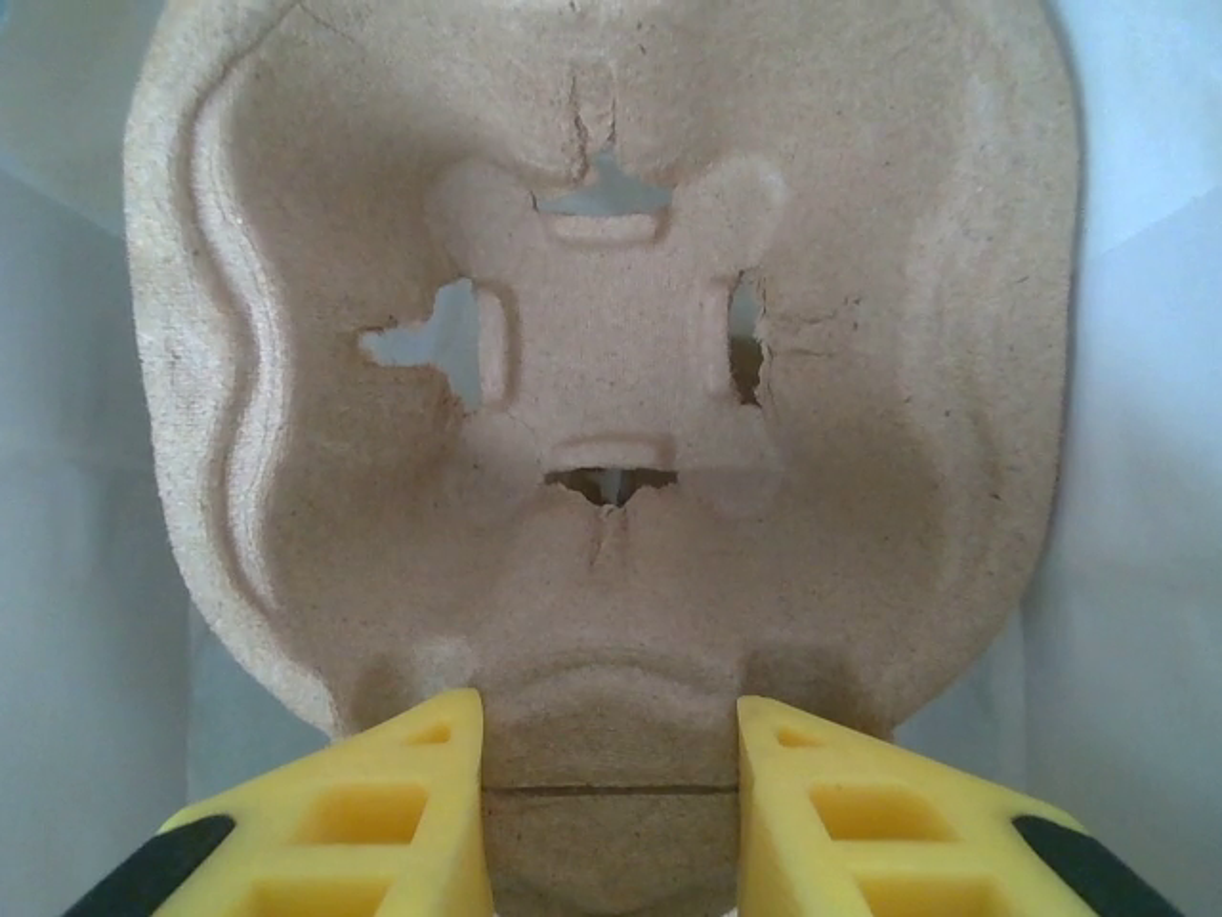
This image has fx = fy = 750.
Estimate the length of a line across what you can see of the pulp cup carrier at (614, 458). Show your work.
Actual size ≈ 10.5 cm
Endpoints: (155, 458), (1058, 458)
Apparent size = 1058 - 155 = 903 px
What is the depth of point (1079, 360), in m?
0.088
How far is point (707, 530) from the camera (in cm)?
10.9
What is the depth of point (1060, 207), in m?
0.082
